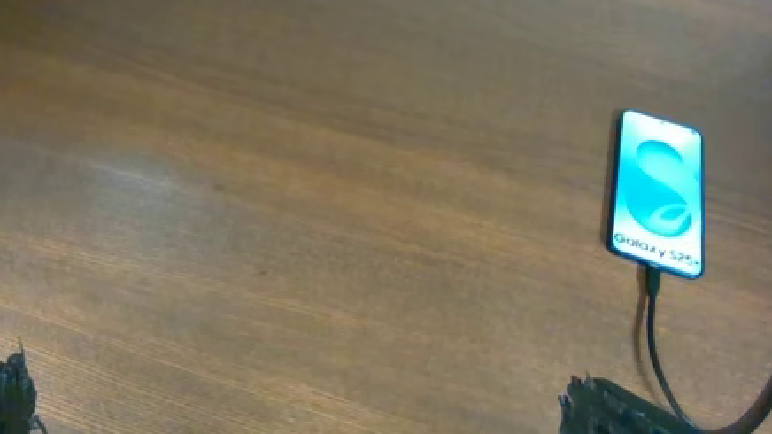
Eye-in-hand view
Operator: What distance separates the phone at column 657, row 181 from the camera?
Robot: Roughly 50.2 centimetres.
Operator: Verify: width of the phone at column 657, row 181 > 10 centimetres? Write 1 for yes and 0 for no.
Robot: 0
